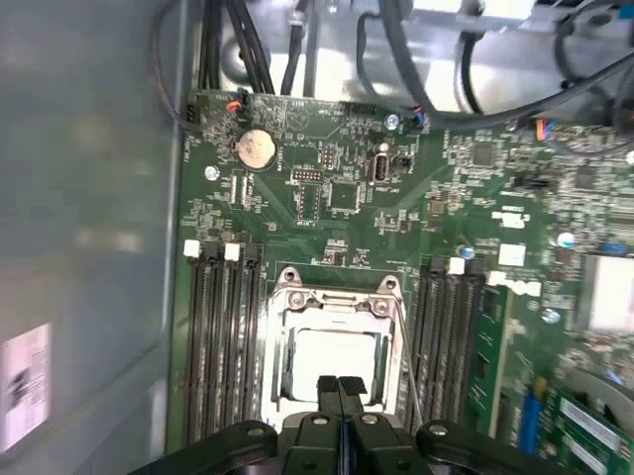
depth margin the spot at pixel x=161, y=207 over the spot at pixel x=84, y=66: 77mm
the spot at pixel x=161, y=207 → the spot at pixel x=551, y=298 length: 221mm
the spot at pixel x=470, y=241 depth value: 220mm
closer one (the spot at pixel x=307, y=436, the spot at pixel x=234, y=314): the spot at pixel x=307, y=436
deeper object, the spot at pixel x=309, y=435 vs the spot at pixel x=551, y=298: the spot at pixel x=551, y=298
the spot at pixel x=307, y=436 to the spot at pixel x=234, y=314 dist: 126mm
